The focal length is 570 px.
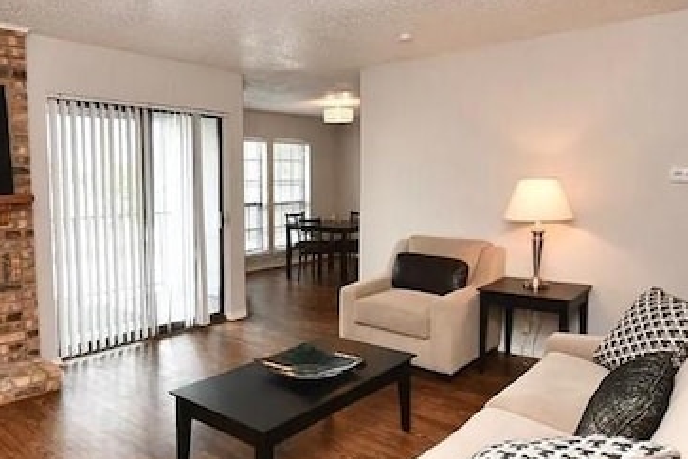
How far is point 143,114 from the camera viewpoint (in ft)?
14.6

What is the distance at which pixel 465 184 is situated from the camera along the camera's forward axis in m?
4.65

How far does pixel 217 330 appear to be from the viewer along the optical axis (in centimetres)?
495

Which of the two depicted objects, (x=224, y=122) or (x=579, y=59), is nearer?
(x=579, y=59)

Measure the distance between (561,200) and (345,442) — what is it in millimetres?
2204

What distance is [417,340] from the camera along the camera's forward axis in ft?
12.9

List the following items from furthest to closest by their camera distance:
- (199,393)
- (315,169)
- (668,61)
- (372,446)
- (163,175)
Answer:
(315,169) > (163,175) > (668,61) > (372,446) > (199,393)

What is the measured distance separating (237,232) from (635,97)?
332 centimetres

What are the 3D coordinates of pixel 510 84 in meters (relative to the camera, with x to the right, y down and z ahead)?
(1.19, -1.06, 4.38)

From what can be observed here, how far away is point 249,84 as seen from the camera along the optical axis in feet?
19.5

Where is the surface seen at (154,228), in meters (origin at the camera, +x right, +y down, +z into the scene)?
(-1.60, -0.01, 4.62)

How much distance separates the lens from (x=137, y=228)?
448 cm

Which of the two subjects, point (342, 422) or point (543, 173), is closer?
point (342, 422)

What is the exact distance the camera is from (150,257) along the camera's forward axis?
4.61 m

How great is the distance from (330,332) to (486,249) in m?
1.49

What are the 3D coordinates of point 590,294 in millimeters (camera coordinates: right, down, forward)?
(1669, 454, 4199)

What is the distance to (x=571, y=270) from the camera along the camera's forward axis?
426 cm

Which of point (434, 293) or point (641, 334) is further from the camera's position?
point (434, 293)

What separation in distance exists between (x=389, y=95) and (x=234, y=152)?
4.90 ft

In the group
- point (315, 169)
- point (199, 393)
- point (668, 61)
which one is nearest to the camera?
point (199, 393)

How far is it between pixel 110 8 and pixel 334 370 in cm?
238

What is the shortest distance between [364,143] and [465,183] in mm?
1007

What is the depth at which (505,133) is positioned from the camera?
444 cm
